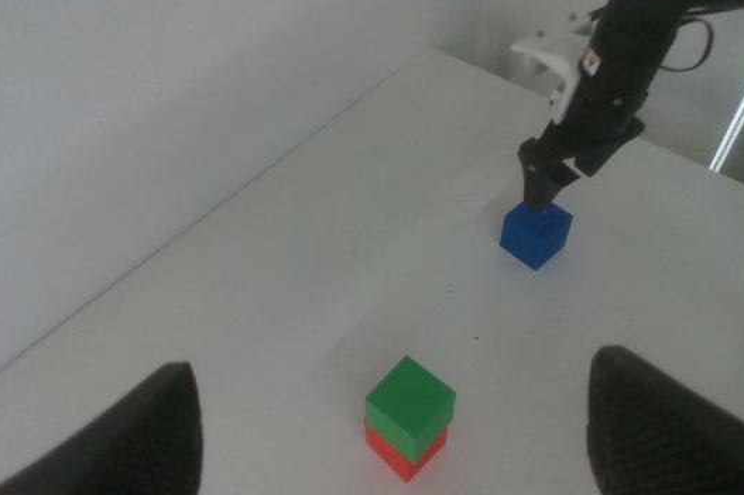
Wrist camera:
Operator: Which way, left or right in the image, would the blue cube @ (535, 231) be shoved if the green cube @ (410, 404) were pushed straight into it?
Robot: right
Operator: If you number the objects in this photo along a horizontal line so that the blue cube @ (535, 231) gets a larger number than the green cube @ (410, 404), do you start counting from the right or left?
Robot: left
